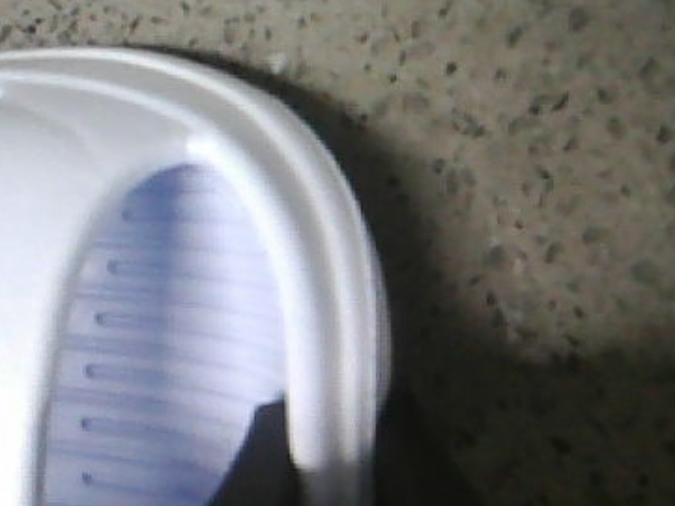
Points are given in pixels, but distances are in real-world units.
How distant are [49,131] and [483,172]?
0.198ft

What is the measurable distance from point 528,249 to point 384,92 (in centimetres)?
3.3

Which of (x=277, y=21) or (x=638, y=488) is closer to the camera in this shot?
(x=638, y=488)

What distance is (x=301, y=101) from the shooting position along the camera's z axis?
0.145 m

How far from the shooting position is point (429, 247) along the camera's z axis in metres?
0.135

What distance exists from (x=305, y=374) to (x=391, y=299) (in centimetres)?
3.7

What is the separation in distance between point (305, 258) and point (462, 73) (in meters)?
0.044

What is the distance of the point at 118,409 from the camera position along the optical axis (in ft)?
0.407

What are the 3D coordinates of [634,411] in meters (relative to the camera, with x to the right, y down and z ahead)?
(0.039, 0.021, 0.123)

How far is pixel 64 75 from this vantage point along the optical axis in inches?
5.29

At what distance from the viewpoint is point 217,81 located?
13.0 centimetres

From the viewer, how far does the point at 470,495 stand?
0.090m

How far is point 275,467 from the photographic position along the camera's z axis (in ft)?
0.312

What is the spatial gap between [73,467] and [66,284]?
0.027 meters

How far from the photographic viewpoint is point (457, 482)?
0.301 ft

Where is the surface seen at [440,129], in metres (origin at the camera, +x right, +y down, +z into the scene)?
(0.015, -0.018, 0.135)

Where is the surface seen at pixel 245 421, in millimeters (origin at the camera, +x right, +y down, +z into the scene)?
(-12, 22, 122)

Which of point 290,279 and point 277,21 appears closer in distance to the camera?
point 290,279

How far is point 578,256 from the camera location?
0.126 m

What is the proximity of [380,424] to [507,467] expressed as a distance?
0.109 feet
